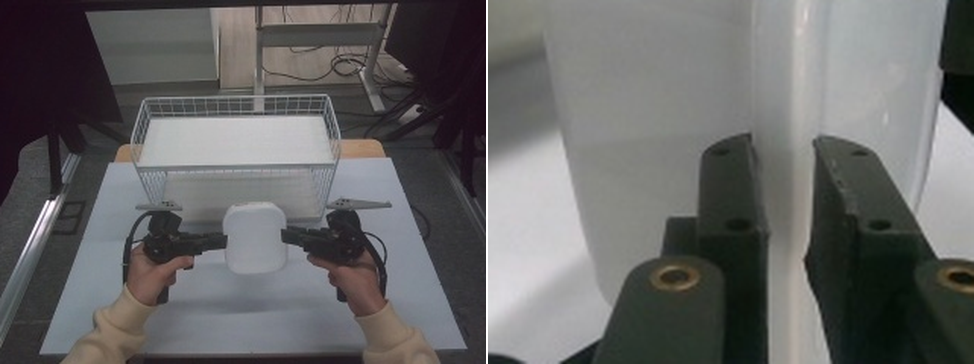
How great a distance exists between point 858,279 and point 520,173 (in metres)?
0.220

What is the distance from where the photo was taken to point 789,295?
0.144m

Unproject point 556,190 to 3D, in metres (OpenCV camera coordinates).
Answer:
(-0.080, 0.004, 0.277)

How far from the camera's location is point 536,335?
23.6cm

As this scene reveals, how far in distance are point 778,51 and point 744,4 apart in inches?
0.68

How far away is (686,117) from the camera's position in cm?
15.4

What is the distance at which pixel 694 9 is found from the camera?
13.6cm

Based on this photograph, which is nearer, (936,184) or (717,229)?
(717,229)

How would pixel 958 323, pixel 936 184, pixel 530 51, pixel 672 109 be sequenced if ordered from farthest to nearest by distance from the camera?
pixel 936 184 > pixel 530 51 > pixel 672 109 > pixel 958 323

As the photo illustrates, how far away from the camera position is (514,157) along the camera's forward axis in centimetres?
27.4

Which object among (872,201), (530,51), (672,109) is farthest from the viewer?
(530,51)

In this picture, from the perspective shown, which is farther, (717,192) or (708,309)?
(717,192)

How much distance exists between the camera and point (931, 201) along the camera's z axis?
0.448 metres

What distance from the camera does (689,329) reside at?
6.5 cm

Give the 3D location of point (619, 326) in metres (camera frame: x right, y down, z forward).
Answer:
(-0.012, 0.016, 0.066)

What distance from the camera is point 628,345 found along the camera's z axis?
6.3 centimetres

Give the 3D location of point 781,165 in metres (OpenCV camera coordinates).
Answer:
(0.010, -0.003, 0.126)

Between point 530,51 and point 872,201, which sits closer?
point 872,201

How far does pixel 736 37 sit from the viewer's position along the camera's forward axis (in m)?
0.130

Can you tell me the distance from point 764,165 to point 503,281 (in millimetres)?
155

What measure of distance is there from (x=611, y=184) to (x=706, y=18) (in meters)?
0.069

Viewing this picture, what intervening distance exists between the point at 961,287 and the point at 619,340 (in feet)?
0.136
